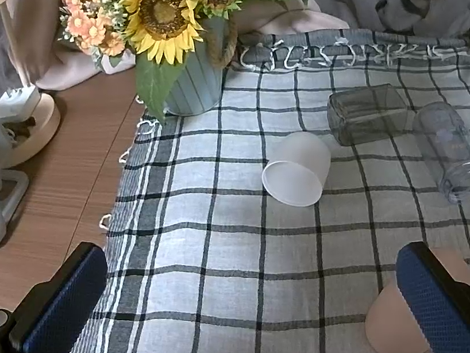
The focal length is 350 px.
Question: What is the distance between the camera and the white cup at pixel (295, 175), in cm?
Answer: 37.2 centimeters or so.

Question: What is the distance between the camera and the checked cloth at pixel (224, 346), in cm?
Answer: 29.0 centimeters or so.

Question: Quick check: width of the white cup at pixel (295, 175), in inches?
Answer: My estimate is 2.5 inches.

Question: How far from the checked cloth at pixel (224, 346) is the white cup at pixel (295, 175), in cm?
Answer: Roughly 18.9 centimeters.

